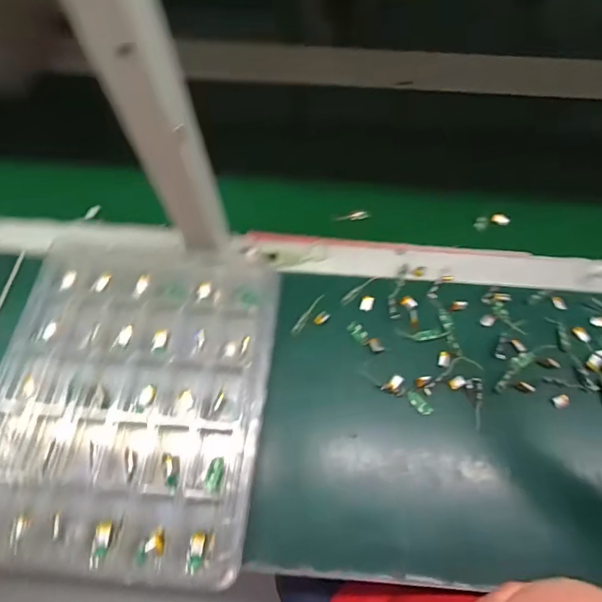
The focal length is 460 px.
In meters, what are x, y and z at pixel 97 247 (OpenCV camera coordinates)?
(-0.215, -0.058, 0.495)

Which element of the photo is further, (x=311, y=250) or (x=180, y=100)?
(x=311, y=250)

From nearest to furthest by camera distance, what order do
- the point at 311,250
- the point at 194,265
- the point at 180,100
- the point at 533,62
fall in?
the point at 180,100
the point at 194,265
the point at 311,250
the point at 533,62

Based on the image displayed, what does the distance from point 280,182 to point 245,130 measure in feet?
0.425

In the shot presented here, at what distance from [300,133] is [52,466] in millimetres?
776

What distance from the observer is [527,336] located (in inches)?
19.11

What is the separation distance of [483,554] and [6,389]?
0.480m

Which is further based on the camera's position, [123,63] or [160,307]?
[160,307]

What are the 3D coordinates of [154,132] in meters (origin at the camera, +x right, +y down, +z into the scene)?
(-0.115, -0.134, 0.362)

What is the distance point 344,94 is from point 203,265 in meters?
0.604

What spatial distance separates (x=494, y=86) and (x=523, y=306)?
46.7 centimetres

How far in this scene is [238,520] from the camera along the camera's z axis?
1.314 ft

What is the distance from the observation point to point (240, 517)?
402mm

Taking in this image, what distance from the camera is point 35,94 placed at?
722 mm

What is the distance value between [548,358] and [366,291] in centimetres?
20.5

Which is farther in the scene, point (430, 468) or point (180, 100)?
point (430, 468)

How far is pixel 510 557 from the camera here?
46.0 centimetres

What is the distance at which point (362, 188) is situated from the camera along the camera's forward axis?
0.956 metres

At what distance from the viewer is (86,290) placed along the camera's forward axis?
0.489 m

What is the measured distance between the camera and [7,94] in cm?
70.2

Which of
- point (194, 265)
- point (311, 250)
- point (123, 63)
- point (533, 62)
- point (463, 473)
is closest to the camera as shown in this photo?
point (123, 63)

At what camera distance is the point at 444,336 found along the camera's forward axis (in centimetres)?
48.8

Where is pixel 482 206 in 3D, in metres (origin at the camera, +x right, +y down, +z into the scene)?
(0.342, -0.177, 0.828)
